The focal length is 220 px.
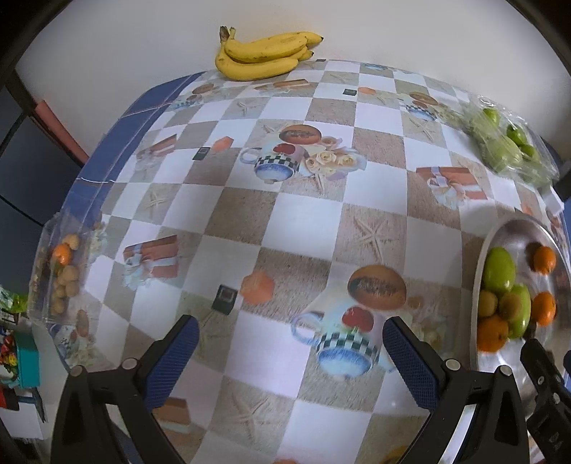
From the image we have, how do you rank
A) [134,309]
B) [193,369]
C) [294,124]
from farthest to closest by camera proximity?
1. [294,124]
2. [134,309]
3. [193,369]

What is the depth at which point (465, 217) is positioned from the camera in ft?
0.603

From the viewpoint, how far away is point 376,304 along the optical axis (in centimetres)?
16.7

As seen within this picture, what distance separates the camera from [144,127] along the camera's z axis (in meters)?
0.370

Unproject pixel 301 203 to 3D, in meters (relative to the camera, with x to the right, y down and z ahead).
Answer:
(0.016, -0.028, 0.220)

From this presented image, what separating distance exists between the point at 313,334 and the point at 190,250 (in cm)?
14.8

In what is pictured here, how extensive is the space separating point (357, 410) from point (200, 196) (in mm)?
271

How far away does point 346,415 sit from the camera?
0.129 m

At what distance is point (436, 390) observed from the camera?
0.161 ft

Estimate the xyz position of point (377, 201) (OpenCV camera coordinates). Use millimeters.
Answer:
(92, -32, 208)

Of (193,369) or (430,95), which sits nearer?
(193,369)

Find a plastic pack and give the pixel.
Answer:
(61, 271)

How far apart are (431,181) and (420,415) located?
240 mm

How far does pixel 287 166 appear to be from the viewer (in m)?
0.243

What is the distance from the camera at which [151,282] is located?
209mm

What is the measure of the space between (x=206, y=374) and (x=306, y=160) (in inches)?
9.57

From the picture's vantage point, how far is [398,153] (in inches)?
9.07

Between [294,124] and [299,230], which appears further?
[294,124]
